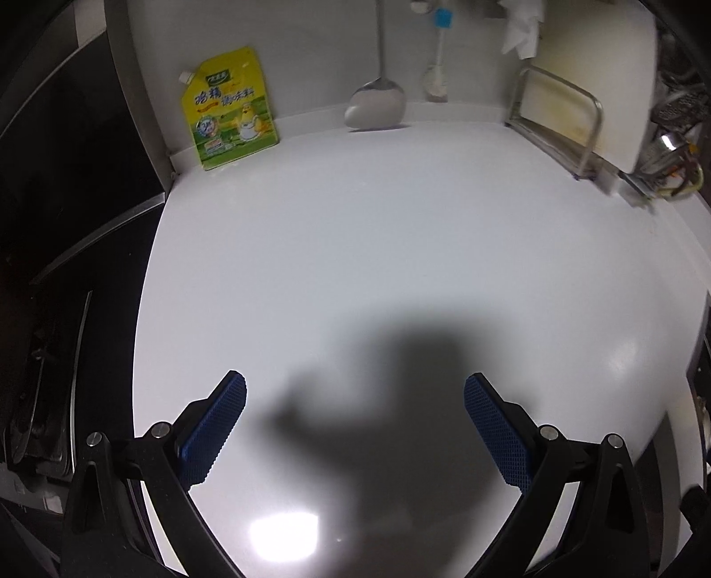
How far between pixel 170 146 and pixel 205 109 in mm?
93

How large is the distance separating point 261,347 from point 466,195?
269 mm

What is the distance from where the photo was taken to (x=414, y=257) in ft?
0.757

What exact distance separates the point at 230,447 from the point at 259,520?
53 mm

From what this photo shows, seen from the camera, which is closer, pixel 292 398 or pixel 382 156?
pixel 292 398

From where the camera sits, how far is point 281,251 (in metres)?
0.238

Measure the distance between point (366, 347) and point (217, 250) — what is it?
0.174 meters

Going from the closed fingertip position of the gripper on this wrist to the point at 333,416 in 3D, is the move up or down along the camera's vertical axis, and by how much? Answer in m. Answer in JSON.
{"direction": "down", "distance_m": 0.040}

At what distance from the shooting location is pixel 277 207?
0.905 feet

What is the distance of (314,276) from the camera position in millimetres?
221

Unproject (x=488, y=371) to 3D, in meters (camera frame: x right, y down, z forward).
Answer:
(0.094, 0.053, 0.172)

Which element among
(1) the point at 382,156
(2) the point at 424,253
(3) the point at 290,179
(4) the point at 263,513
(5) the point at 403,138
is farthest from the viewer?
(5) the point at 403,138

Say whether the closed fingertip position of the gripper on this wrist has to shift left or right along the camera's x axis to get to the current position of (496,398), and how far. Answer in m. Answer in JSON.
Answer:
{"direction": "right", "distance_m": 0.053}

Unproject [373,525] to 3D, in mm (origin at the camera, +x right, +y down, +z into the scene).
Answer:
(11, 136, 120)

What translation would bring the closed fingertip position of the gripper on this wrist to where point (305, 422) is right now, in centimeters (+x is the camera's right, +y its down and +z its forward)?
(-3.2, 4.4, 2.8)

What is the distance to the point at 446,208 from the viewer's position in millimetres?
269

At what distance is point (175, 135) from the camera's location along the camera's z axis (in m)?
0.304

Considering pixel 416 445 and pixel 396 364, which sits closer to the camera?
pixel 416 445

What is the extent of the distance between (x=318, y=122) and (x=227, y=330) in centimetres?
36.3

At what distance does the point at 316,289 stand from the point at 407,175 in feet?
0.634

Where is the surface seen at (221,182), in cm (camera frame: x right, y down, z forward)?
(-18.5, -15.9, 31.9)

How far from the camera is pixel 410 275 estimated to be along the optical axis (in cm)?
22.0

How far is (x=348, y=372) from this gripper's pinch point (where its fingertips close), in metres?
0.049

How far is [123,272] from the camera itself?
9.35 inches

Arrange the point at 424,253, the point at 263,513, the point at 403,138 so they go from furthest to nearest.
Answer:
the point at 403,138
the point at 424,253
the point at 263,513

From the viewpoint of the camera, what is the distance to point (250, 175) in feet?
1.055

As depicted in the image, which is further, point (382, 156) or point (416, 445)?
point (382, 156)
